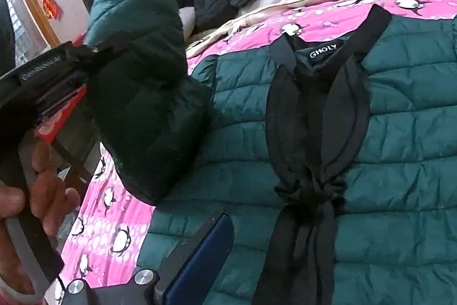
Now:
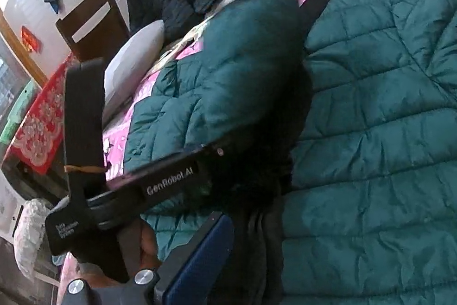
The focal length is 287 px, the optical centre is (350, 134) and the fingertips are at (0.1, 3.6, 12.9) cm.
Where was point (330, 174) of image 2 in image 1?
[386, 202]
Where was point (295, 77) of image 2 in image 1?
[353, 96]
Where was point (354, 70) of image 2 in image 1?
[414, 100]
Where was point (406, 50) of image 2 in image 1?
out of view
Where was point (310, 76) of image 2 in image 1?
[369, 98]
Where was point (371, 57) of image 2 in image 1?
[433, 90]
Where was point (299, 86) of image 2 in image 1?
[356, 107]
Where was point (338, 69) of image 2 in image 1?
[398, 95]
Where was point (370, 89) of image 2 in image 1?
[429, 122]
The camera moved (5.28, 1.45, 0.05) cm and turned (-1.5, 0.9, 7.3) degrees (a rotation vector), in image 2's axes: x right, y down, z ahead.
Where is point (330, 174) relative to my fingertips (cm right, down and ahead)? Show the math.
In image 1: (386, 202)
Lens distortion: small
Corrected for the turn = (386, 202) rotated by (1.5, -0.9, -7.3) degrees = (389, 189)
Shift in x = 389 - 330 = 59 px
Pixels from centre = 389 - 350 = 39 px
Depth = (focal length * move right - pixels from centre * move ahead) / shift = (287 * 5.28 - 39 * 0.05) / 59 = (1515.36 - 1.95) / 59 = 1513.41 / 59 = 25.7 cm
Right of the camera = (x - centre x) * depth / focal length = (330 - 350) * 25.7 / 287 = -1.8 cm
Down from the camera = (y - centre y) * depth / focal length = (174 - 134) * 25.7 / 287 = 3.6 cm
Offset = (right, down, depth) - fingertips = (-1.8, 3.6, 25.7) - (0.1, 3.6, 12.9) = (-1.9, 0.0, 12.8) cm
If I closed now, would that point be between the fingertips? no
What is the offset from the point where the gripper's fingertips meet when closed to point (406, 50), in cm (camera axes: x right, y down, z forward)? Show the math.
In image 1: out of view, so can't triangulate
Depth ~ 27.8 cm
Right of the camera ~ 5.7 cm
Down from the camera ~ -8.4 cm
Offset = (right, down, depth) - fingertips = (5.7, -8.4, 27.8) - (0.1, 3.6, 12.9) = (5.6, -12.0, 14.9) cm
If I closed now, would that point be between the fingertips? no
